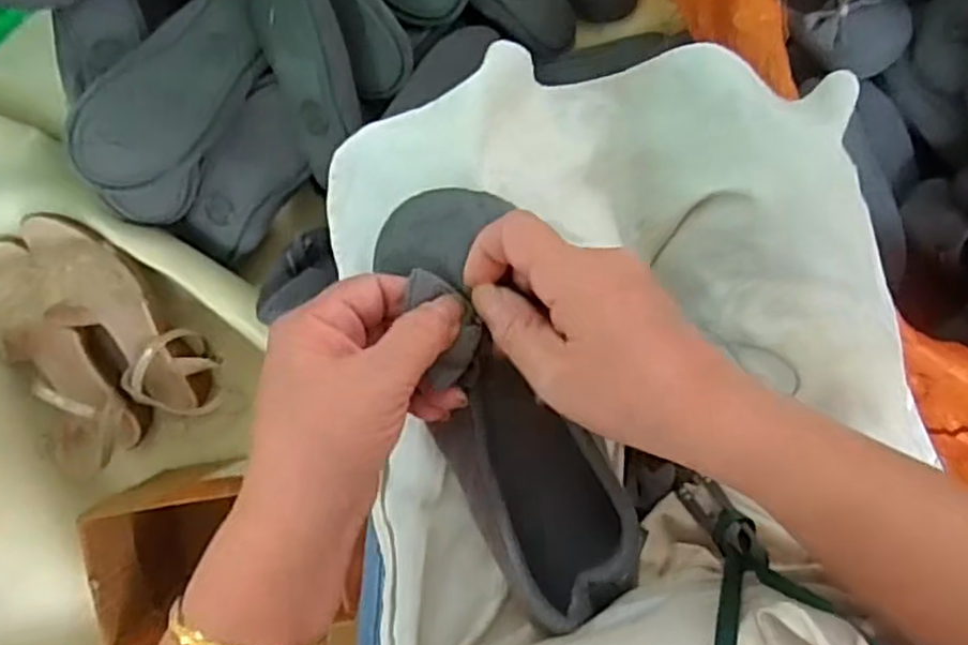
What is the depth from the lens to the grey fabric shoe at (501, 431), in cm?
35.8
